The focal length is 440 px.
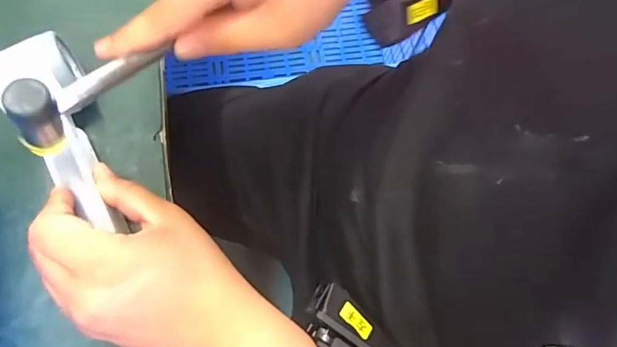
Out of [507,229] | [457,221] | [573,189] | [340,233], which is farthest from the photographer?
[340,233]

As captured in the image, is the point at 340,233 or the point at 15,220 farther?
the point at 340,233

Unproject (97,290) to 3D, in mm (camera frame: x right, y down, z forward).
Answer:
(-111, 61, 224)

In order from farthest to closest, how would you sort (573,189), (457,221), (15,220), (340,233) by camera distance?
1. (340,233)
2. (15,220)
3. (457,221)
4. (573,189)

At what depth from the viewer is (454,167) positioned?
0.286m

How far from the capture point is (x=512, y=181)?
0.254m

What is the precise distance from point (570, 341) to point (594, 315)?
1.5 cm

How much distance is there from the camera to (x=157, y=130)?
1.111 ft

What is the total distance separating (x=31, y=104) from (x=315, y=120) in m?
0.303

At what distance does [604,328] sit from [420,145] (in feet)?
0.488

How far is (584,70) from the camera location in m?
0.221

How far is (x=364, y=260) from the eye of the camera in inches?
13.59

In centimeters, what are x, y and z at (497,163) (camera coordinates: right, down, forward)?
(10.5, -0.6, 26.4)

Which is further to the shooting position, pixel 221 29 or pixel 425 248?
pixel 425 248

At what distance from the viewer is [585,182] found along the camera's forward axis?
0.219 m

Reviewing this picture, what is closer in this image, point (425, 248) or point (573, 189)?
point (573, 189)

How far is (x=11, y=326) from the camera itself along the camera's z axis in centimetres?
29.0

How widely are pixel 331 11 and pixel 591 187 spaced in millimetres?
163

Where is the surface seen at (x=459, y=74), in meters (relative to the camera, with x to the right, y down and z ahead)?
(0.091, -0.061, 0.283)

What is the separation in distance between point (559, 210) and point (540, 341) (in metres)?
0.062

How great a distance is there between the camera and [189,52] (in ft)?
0.889

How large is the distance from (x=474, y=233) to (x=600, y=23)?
0.393ft

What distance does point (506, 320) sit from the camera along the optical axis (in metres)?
0.229
